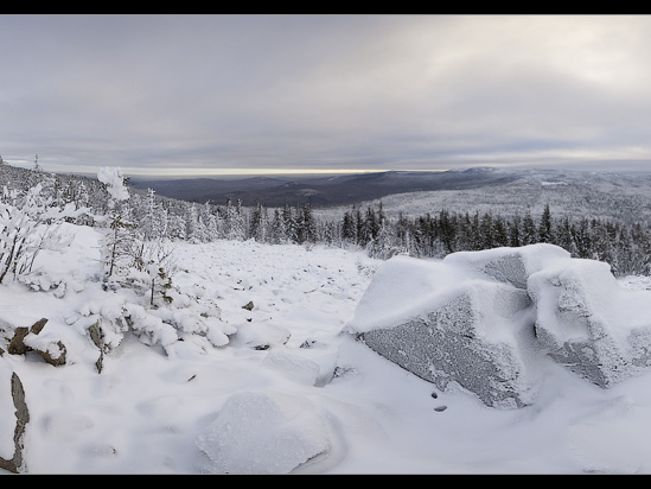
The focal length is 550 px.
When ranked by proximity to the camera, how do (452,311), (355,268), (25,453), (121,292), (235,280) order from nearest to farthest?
(25,453), (452,311), (121,292), (235,280), (355,268)

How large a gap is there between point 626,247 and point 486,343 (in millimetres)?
58155

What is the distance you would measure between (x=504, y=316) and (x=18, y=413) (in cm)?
359

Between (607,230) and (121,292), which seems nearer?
(121,292)

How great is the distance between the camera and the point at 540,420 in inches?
156

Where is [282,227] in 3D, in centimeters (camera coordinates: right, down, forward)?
(-397, -201, 6823)

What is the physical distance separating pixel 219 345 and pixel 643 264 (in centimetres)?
5077

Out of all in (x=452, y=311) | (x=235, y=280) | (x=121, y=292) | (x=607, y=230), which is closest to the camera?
(x=452, y=311)

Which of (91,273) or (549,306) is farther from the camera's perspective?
(91,273)

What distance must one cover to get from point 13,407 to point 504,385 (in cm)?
326

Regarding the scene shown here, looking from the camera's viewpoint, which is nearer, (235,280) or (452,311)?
(452,311)

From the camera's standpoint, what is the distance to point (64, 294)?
6.73m

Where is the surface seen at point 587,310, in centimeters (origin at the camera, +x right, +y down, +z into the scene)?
(230, 58, 443)

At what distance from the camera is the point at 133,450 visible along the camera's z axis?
4012mm

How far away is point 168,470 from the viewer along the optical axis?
12.3ft

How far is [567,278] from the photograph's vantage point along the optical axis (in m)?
4.62

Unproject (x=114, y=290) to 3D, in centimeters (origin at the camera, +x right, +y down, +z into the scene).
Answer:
(-229, 53, 728)

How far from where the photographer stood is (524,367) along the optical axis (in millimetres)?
4359

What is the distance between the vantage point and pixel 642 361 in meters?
4.28

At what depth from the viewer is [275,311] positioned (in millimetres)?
8432

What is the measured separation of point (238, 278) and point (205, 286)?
1560 mm

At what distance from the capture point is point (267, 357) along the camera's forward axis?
5723mm

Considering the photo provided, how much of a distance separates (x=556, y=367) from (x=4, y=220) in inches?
244
